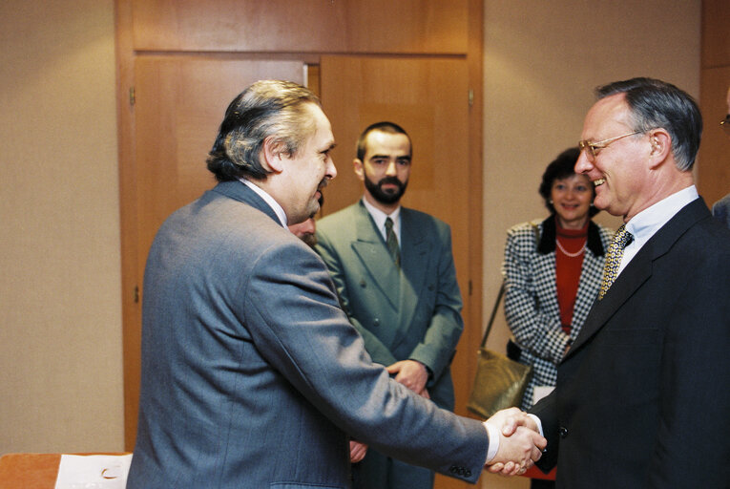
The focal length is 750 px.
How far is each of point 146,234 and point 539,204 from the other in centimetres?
209

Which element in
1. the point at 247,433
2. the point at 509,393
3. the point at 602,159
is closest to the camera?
the point at 247,433

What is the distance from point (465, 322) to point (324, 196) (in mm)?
1007

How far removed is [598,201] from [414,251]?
1333 mm

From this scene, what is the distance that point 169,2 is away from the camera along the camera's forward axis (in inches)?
147

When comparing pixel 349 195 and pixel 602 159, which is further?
pixel 349 195

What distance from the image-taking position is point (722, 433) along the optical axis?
1.51 m

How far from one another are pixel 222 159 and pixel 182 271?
13.2 inches

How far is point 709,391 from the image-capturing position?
1510 millimetres

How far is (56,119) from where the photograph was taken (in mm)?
3756

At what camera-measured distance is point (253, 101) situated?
5.81ft

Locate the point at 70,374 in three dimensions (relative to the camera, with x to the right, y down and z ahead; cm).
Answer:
(-151, 67, 382)

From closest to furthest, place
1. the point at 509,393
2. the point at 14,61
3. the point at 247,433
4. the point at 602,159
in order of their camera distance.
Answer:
1. the point at 247,433
2. the point at 602,159
3. the point at 509,393
4. the point at 14,61

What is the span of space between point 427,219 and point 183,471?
1.96 meters

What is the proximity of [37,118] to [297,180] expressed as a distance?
99.0 inches

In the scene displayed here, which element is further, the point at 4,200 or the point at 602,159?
the point at 4,200

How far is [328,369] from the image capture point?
1.50 metres

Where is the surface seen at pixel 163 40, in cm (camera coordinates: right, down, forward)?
(-101, -102, 375)

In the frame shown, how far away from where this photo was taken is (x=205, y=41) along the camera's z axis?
3.78 metres

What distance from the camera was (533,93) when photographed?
4.05 m

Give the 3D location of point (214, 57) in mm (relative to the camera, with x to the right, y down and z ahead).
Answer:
(-769, -951, 3809)

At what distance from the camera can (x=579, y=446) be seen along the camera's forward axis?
5.80 feet

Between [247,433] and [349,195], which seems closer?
[247,433]
